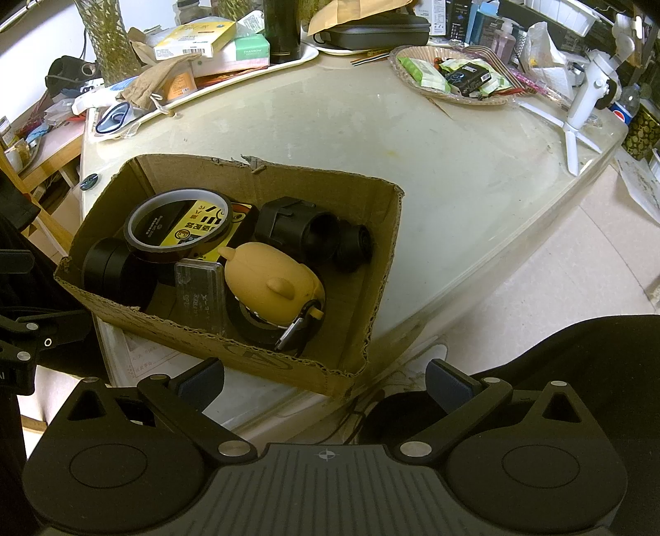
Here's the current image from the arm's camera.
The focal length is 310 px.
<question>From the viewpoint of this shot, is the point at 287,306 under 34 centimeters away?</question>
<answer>yep</answer>
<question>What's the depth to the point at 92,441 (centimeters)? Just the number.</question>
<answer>4.6</answer>
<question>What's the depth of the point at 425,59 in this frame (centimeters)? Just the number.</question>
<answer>46.7</answer>
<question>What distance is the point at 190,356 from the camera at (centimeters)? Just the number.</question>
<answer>21.7</answer>
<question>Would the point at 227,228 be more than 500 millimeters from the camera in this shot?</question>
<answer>nope</answer>
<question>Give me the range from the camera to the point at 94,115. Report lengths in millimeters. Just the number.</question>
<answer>372</answer>
